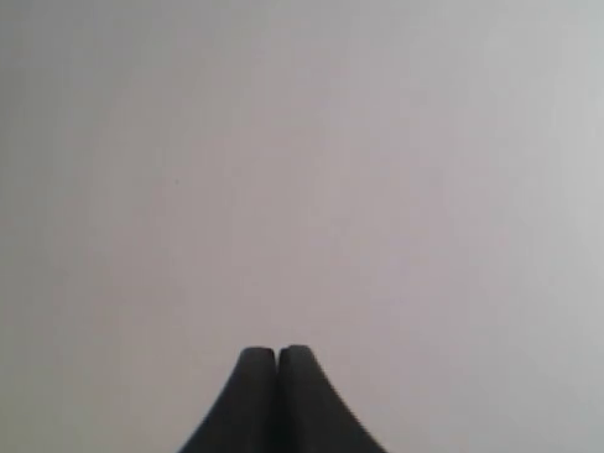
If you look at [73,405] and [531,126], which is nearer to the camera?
[531,126]

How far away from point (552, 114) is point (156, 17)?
49.6cm

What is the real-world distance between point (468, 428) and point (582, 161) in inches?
14.46

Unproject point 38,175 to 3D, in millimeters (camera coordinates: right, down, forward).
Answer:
(-342, -67, 780)

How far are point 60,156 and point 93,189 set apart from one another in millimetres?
60

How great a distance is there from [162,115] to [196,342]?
300 millimetres

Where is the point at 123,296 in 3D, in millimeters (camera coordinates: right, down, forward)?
(-237, 93, 800)

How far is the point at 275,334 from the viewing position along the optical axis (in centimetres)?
80.3

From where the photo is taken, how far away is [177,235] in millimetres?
786

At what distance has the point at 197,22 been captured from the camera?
748 mm

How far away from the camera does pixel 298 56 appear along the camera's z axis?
2.452 feet

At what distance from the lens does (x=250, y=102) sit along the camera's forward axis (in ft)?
2.480

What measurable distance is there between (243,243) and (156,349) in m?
0.187

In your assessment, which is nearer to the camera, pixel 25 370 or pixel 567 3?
pixel 567 3

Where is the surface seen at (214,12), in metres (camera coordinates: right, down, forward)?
(-0.107, -0.262, 0.745)

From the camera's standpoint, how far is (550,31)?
0.743m

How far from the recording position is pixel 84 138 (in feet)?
2.526

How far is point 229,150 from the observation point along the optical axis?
0.766 m

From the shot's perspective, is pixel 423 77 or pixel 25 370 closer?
pixel 423 77

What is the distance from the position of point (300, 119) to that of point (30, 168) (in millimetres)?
356

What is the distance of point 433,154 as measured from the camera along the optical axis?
0.763 metres
